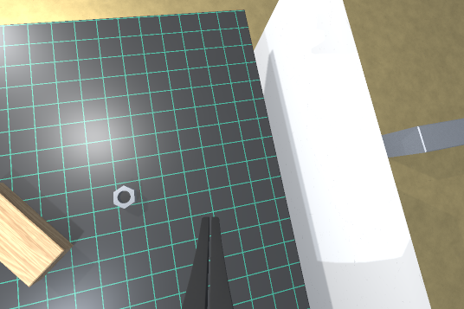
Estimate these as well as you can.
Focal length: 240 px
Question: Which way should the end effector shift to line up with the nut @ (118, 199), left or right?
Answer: Left.

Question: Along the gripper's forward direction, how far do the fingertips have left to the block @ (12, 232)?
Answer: 20.0 centimeters.

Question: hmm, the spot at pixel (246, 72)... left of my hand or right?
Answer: Right.

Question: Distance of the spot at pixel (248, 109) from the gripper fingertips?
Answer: 36.6 centimeters.

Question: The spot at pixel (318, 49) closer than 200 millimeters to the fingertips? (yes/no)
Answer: No.

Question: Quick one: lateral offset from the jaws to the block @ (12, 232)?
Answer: Left 28.8 centimeters.

